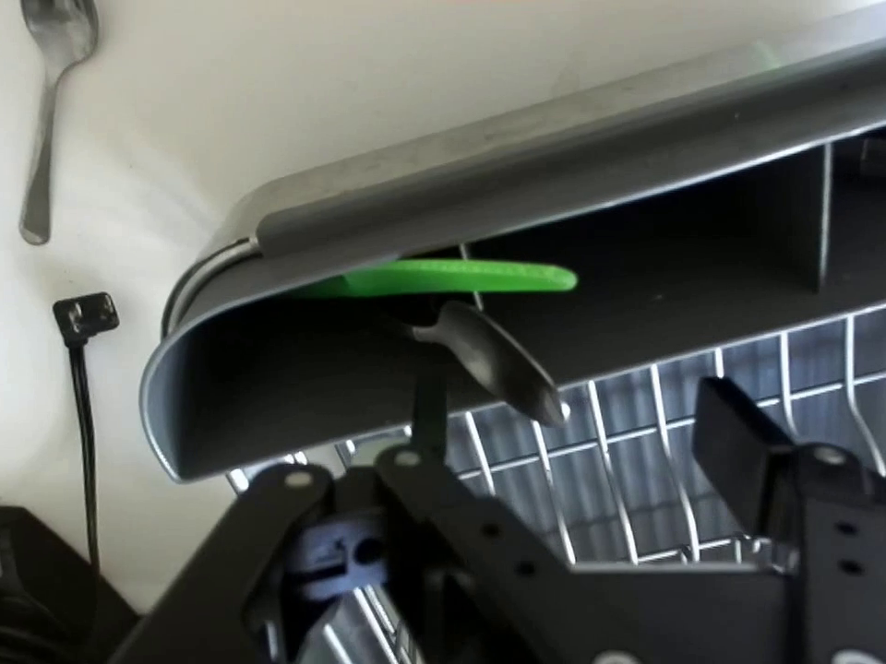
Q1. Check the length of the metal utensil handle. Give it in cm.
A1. 4.3

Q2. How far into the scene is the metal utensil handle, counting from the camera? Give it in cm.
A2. 18.0

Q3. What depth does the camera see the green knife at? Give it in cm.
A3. 17.8

